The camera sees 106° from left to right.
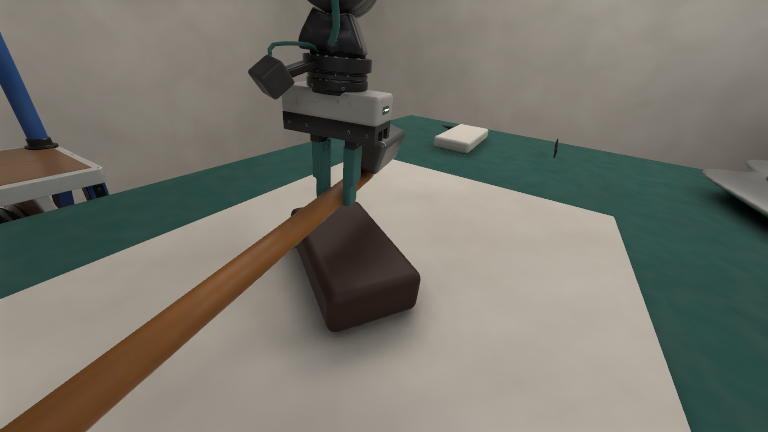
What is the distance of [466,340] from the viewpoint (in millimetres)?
346

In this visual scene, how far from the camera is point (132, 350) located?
162 millimetres

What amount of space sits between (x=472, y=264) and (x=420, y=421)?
264mm

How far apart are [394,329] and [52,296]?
1.338 ft

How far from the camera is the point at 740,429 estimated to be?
29.6cm

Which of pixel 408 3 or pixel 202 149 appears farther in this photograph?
pixel 408 3

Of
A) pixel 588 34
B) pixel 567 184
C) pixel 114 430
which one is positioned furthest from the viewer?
pixel 588 34

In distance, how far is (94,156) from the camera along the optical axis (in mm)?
1783

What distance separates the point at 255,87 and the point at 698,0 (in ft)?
10.368

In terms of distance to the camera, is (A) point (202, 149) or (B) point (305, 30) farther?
(A) point (202, 149)

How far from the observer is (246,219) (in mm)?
536

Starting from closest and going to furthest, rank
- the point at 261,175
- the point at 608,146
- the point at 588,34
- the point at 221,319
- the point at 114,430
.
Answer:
the point at 114,430 < the point at 221,319 < the point at 261,175 < the point at 588,34 < the point at 608,146

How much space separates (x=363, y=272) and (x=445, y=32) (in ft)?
9.042

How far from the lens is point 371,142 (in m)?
0.300

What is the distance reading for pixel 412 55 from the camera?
2697 mm

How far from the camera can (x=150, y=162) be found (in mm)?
2054

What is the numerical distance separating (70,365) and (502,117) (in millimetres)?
2799

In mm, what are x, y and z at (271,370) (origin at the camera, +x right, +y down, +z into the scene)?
(-113, 155, 292)

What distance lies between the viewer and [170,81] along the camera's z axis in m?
2.011

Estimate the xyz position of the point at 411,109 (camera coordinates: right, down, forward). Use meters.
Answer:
(0.273, -1.056, 2.897)

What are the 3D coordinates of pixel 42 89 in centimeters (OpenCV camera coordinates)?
(-178.0, -65.9, 152.2)

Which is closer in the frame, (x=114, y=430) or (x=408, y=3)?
(x=114, y=430)

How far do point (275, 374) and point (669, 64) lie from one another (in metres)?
2.834
